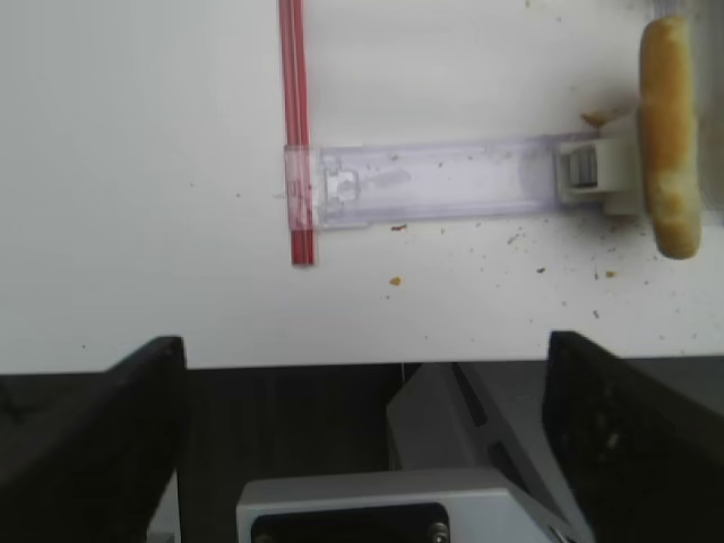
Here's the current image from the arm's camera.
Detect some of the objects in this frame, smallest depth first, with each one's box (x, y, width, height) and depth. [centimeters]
- brown crumb: [580, 111, 31, 18], 25.0 cm
- clear plastic strip: [286, 133, 307, 97], 25.5 cm

